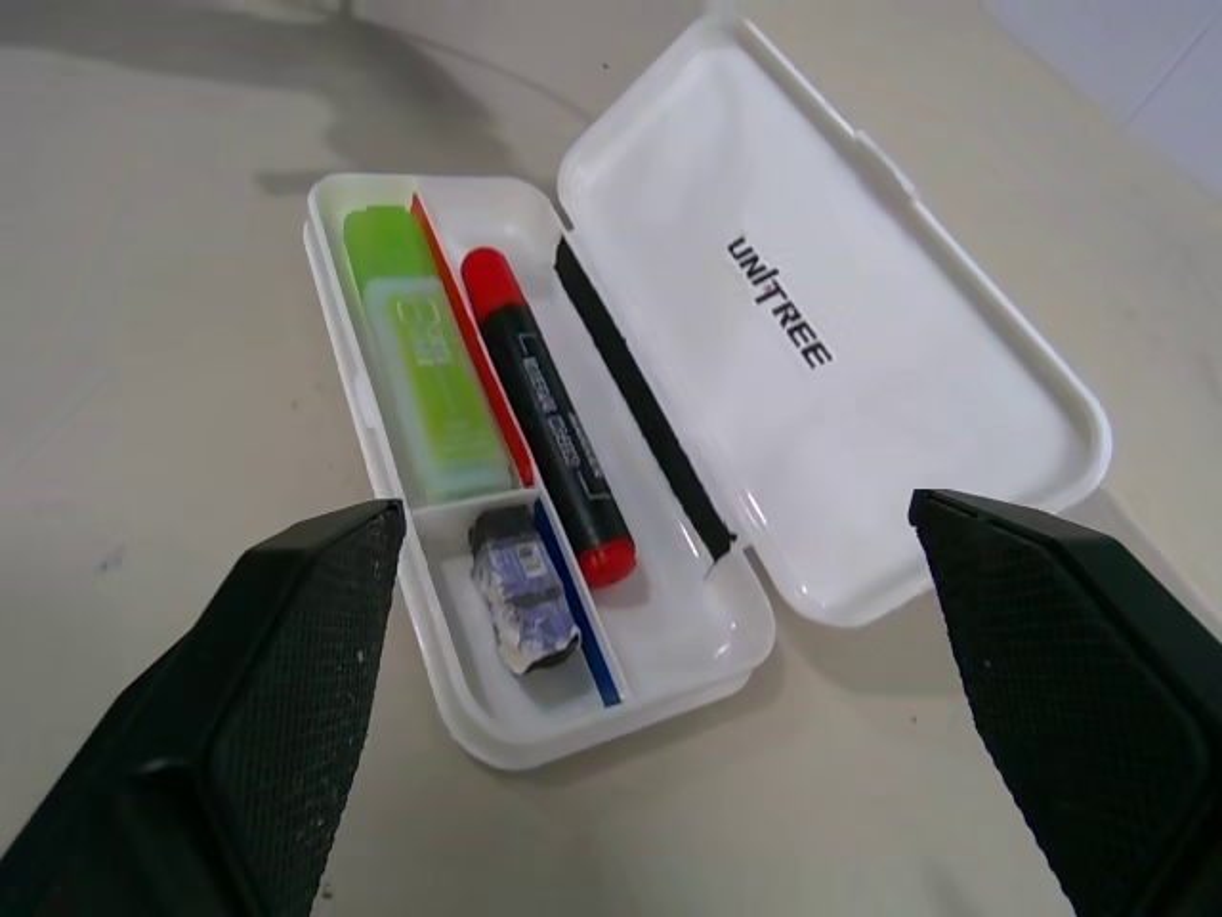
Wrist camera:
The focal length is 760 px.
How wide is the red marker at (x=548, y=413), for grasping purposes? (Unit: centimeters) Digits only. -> 1.7
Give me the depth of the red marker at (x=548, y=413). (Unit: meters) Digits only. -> 0.225
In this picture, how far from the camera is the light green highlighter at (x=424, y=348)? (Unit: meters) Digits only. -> 0.227
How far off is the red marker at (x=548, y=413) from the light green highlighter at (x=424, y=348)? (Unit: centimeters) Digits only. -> 4.3
